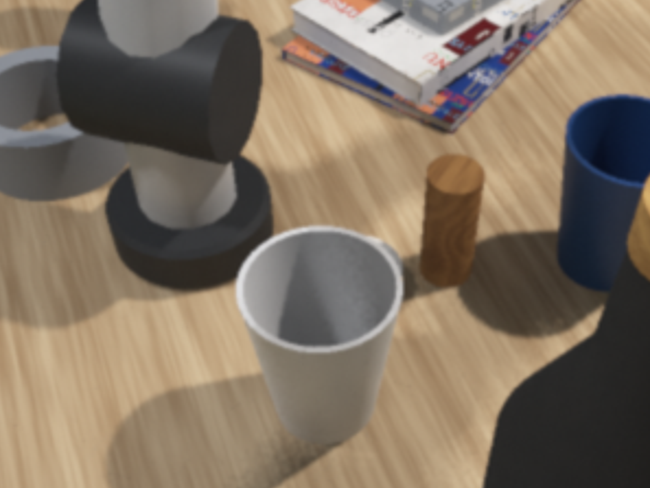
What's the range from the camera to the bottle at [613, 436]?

260 millimeters

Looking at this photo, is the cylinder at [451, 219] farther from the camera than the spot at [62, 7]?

no

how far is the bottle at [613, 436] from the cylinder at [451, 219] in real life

299 millimeters

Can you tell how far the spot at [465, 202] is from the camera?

541 millimeters

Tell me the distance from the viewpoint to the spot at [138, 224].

591 millimeters

